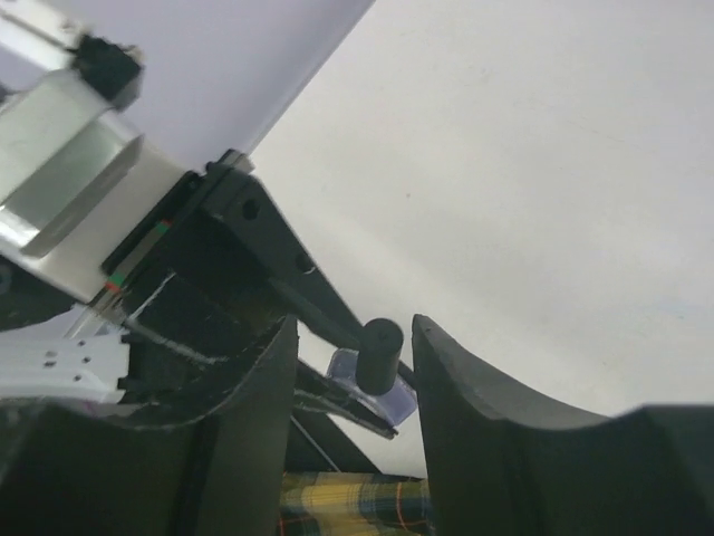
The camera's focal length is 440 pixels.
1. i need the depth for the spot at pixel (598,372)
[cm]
approximately 40.9 centimetres
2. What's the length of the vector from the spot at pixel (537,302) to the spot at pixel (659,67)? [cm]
approximately 30.8 centimetres
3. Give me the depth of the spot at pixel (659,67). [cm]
approximately 48.9 centimetres
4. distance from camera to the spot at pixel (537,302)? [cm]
approximately 45.4 centimetres
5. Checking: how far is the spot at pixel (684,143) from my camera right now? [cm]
approximately 45.0 centimetres
